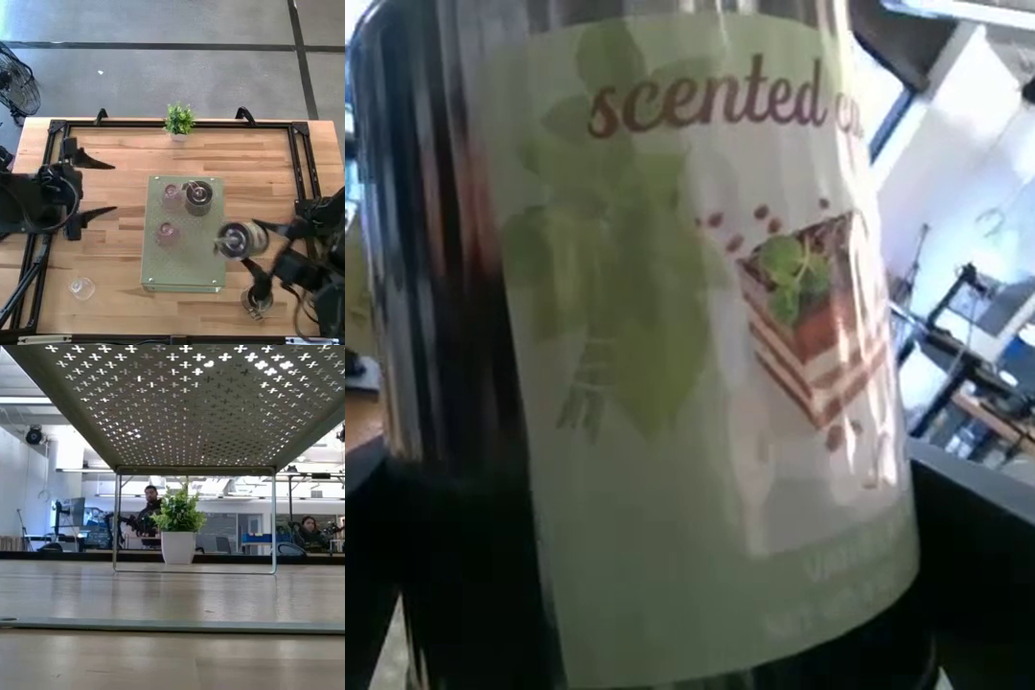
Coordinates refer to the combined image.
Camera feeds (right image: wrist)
How far is the point at 399,411 from where the picture was taken?
A) 7.4 cm
B) 10.8 cm
A)

So how far away from us is the silvery tin at 623,325 in this picture?
A) 6.5 cm
B) 11.4 cm
A)

Figure out whether the point at 355,596 or the point at 965,171 is nearer the camera.
A) the point at 965,171
B) the point at 355,596
B)

Work out how far the point at 731,187 is from the camera's viewpoint.
A) 2.2 cm
B) 3.9 cm
C) 11.9 cm
D) 6.8 cm
D)

I need to know which is nearer the camera, the point at 982,345 or the point at 488,656.
A) the point at 488,656
B) the point at 982,345
A)

Depth estimate for the point at 433,357, please.
A) 6.9 cm
B) 12.2 cm
C) 3.9 cm
A)

